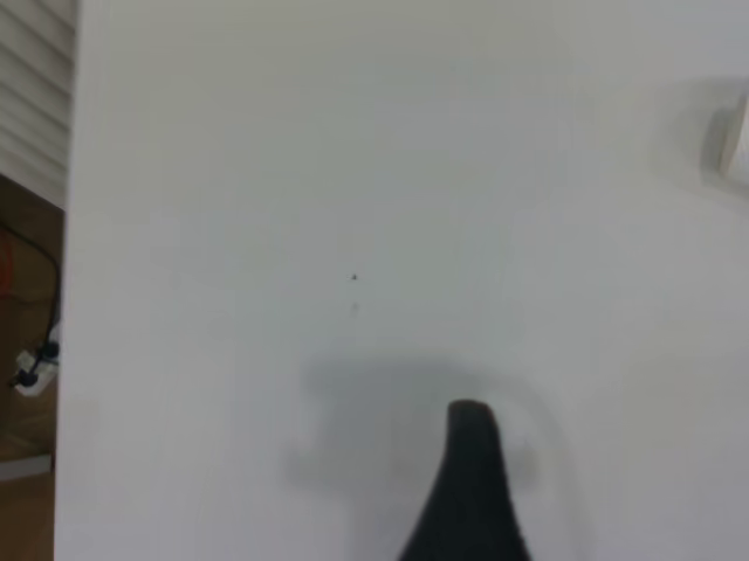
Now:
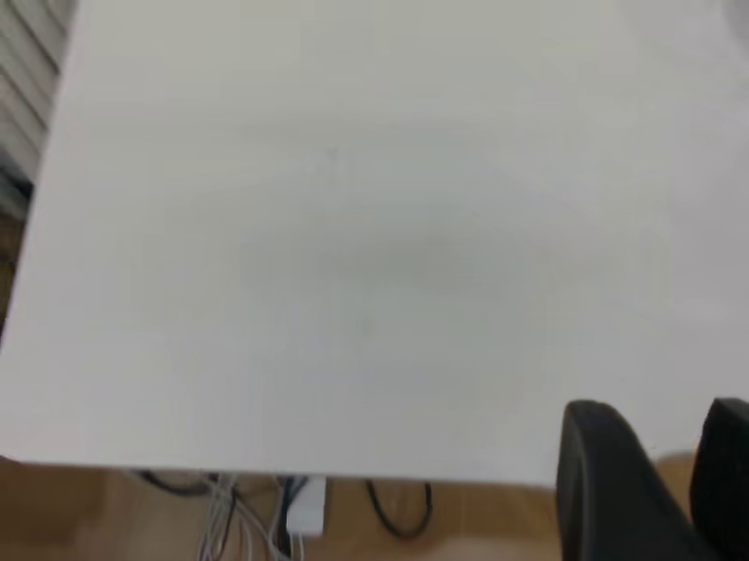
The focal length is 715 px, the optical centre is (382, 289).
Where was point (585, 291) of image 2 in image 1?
[628, 420]
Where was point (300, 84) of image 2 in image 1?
[309, 197]
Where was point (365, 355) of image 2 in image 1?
[407, 504]
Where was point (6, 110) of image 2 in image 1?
[11, 156]
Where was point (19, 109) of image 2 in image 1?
[24, 153]
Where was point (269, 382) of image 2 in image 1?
[316, 539]
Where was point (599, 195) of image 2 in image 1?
[639, 307]
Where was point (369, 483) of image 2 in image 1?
hidden
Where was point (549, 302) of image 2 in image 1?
[591, 434]
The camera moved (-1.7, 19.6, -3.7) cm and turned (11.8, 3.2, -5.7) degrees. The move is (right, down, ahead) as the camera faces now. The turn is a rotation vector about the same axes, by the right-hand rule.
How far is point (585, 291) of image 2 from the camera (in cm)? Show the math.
In image 1: (628, 420)
Lens distortion: small
Without the rotation = (628, 420) rotated by (-11.8, -3.2, 5.7) degrees = (576, 600)
Disparity in y = 600 - 291 = 309 px
Pixels from centre = 600 - 289 = 311 px
Depth = (focal length * move down - pixels from centre * move ahead) / disparity = (715 * 19.6 - 311 * (-3.7)) / 309 = (14014 - (-1150.7)) / 309 = 15164.7 / 309 = 49.1 cm
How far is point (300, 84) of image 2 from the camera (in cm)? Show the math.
In image 1: (309, 197)
Lens distortion: small
Without the rotation = (309, 197) rotated by (-11.8, -3.2, 5.7) degrees = (271, 336)
Disparity in y = 336 - 84 = 252 px
Pixels from centre = 336 - 289 = 47 px
Depth = (focal length * move down - pixels from centre * move ahead) / disparity = (715 * 19.6 - 47 * (-3.7)) / 252 = (14014 - (-173.9)) / 252 = 14187.9 / 252 = 56.3 cm
